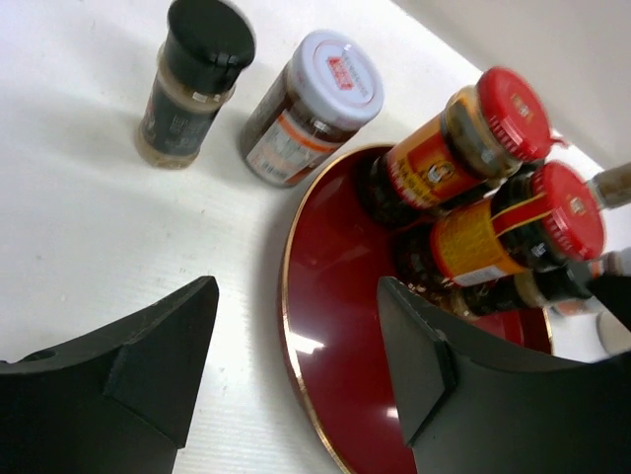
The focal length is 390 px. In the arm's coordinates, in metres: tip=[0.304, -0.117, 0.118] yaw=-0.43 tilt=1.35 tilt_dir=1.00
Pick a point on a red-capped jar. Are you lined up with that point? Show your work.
Red-capped jar: at (539, 222)
Spot straight below the gripper: (206, 331)
Offset right in the picture ≈ 0.150 m
Offset up in the picture ≈ 0.057 m
Picture right, in the arm's axes = (cos(yaw), sin(yaw)) = (cos(-0.43), sin(-0.43)) = (0.909, -0.417)
Picture up, in the arm's axes = (-sin(yaw), cos(yaw)) = (0.417, 0.909)
Move = offset right × picture right + offset up × picture up = 0.150 × (0.909, -0.417) + 0.057 × (0.417, 0.909) = (0.160, -0.011) m
New position = tip + move = (0.304, -0.117) + (0.160, -0.011) = (0.464, -0.128) m
Length of the move = √(0.160² + (-0.011)²) = 0.160 m
Lined up (within 0.02 m)? 0.160 ≥ 0.02, so no
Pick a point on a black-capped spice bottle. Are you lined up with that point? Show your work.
Black-capped spice bottle: at (207, 51)
Spot straight below the gripper: (206, 331)
Offset right in the picture ≈ -0.047 m
Offset up in the picture ≈ 0.097 m
Picture right, in the arm's axes = (cos(yaw), sin(yaw)) = (cos(-0.43), sin(-0.43)) = (0.909, -0.417)
Picture up, in the arm's axes = (-sin(yaw), cos(yaw)) = (0.417, 0.909)
Move = offset right × picture right + offset up × picture up = -0.047 × (0.909, -0.417) + 0.097 × (0.417, 0.909) = (-0.002, 0.108) m
New position = tip + move = (0.304, -0.117) + (-0.002, 0.108) = (0.302, -0.009) m
Length of the move = √((-0.002)² + 0.108²) = 0.108 m
Lined up (within 0.02 m)? 0.108 ≥ 0.02, so no
